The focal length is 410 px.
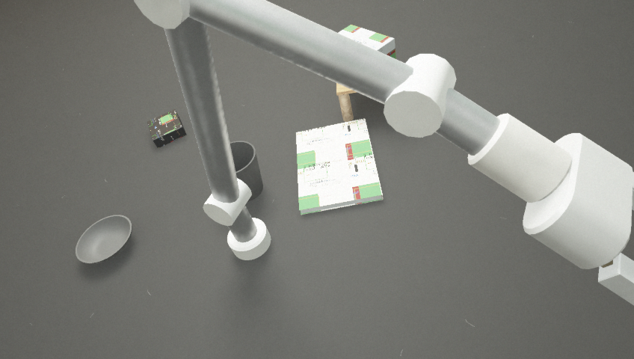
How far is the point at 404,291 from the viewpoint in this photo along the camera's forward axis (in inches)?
23.68

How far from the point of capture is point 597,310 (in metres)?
0.528

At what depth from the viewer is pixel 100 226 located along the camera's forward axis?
31.71 inches

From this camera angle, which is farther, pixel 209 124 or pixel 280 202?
pixel 280 202

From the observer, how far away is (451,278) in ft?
1.966

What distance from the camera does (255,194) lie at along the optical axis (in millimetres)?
787

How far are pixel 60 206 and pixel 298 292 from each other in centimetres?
60.8

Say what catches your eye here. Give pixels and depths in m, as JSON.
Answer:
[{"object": "box", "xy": [166, 129], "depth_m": 0.977}, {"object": "book", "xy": [336, 167], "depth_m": 0.786}, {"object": "bowl", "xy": [104, 239], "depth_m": 0.800}]

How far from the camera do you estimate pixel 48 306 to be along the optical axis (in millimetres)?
722

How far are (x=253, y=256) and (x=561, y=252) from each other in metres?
0.465

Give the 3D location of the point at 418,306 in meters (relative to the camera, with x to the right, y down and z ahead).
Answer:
(0.142, 0.178, 0.582)

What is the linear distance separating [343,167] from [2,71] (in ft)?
4.780

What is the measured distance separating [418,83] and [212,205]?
1.204 ft

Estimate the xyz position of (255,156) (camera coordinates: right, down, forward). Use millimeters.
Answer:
(-111, -41, 745)

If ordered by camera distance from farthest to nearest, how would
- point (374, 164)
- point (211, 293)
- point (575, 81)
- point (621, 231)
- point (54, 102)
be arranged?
point (54, 102) → point (575, 81) → point (374, 164) → point (211, 293) → point (621, 231)

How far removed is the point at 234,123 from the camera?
981 mm

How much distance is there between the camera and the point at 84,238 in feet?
2.577

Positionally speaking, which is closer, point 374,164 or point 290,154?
point 374,164
